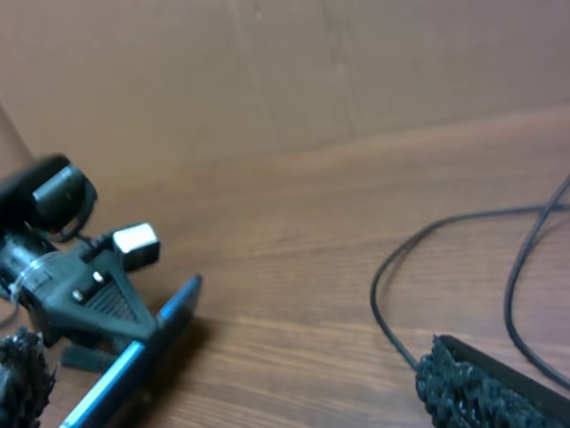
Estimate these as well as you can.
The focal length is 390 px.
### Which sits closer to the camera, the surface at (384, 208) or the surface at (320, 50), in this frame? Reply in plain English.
Between the surface at (384, 208) and the surface at (320, 50), the one more in the foreground is the surface at (384, 208).

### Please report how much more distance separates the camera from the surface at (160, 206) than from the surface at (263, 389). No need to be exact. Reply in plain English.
The depth gap between the surface at (263, 389) and the farther surface at (160, 206) is 0.37m.

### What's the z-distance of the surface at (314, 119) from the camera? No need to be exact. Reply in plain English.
The picture puts the surface at (314, 119) at a depth of 0.64m.

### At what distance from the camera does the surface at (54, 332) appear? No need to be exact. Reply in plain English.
From where the picture was taken, the surface at (54, 332) is about 0.29m away.

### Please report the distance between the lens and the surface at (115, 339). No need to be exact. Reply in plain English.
Seen from the camera, the surface at (115, 339) lies at a depth of 0.28m.

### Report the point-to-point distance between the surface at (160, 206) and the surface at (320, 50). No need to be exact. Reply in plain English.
distance from the surface at (160, 206) to the surface at (320, 50) is roughly 0.37m

